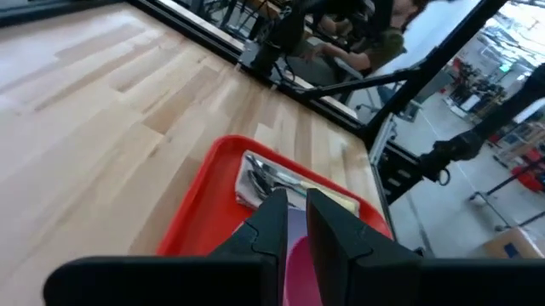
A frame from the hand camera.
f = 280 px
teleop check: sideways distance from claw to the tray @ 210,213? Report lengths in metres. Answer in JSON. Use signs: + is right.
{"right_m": -0.094}
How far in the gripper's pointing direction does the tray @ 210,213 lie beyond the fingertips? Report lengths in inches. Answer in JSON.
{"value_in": 8.5}
